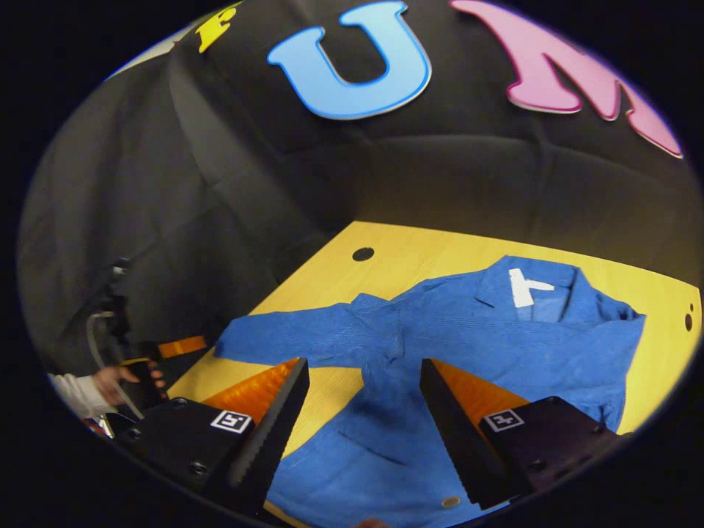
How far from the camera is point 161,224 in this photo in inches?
23.80

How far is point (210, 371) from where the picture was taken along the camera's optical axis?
1.317ft

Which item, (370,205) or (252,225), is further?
(252,225)

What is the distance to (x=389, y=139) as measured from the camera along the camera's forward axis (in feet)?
1.31

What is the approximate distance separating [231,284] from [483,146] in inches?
37.89

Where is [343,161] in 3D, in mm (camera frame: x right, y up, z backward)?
(-21, 267, -495)

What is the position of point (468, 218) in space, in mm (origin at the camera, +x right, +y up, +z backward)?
(251, 112, -455)

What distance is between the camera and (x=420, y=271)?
45.1cm

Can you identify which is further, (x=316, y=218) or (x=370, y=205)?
(x=316, y=218)

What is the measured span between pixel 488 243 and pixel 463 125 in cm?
28.5

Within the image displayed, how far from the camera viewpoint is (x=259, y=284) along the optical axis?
973 millimetres

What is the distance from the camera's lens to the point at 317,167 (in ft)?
1.79

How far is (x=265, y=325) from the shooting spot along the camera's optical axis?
472 millimetres

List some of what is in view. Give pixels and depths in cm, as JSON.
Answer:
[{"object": "blue garment", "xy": [477, 331], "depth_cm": 29.1}, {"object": "yellow table", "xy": [403, 257], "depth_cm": 50.4}]

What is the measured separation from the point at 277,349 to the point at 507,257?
482 mm

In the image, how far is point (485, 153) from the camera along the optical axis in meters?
0.31

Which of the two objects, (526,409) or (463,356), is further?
(463,356)

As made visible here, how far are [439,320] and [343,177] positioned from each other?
1.387 feet
